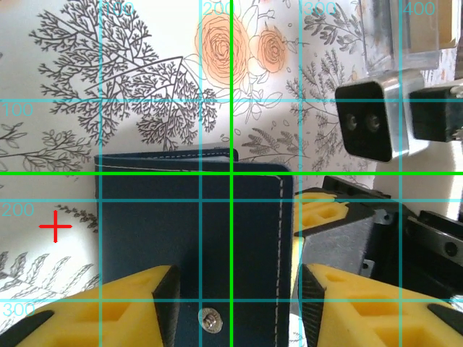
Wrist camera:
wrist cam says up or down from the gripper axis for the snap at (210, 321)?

Down.

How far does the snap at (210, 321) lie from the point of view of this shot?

4 inches.

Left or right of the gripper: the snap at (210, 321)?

Left.

